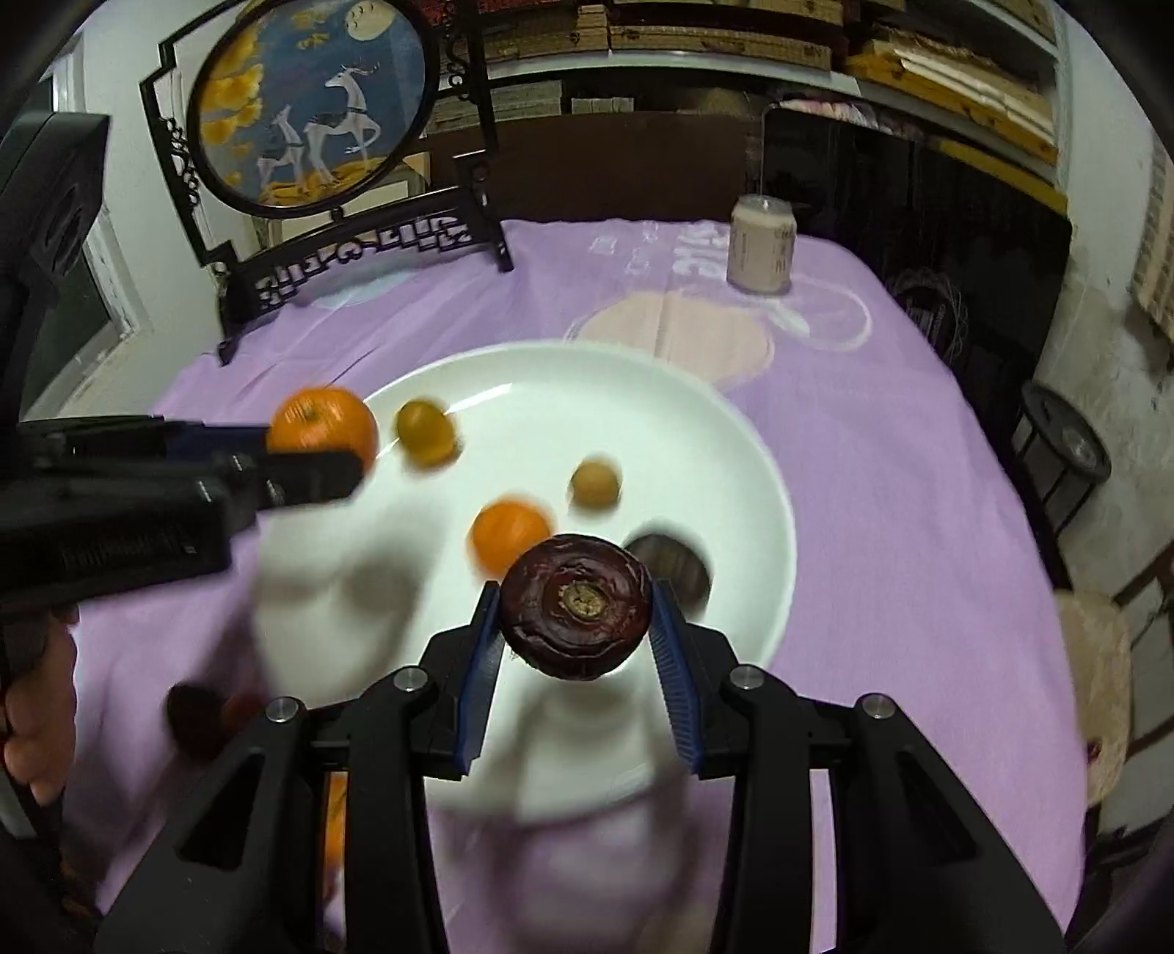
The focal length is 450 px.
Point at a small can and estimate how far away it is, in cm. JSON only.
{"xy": [764, 227], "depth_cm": 33.7}
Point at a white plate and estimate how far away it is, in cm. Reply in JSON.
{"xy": [356, 581], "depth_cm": 20.4}
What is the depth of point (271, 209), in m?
0.364
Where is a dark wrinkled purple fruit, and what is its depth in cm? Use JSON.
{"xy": [577, 597], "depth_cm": 10.8}
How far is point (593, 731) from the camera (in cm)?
15.2
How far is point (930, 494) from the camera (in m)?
0.208
